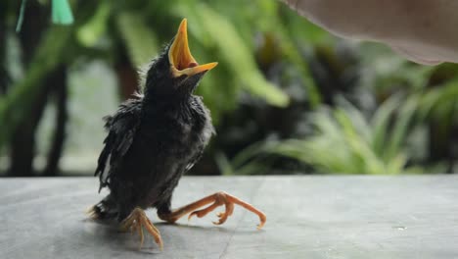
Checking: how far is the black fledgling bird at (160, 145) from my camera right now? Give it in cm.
43.0 cm.
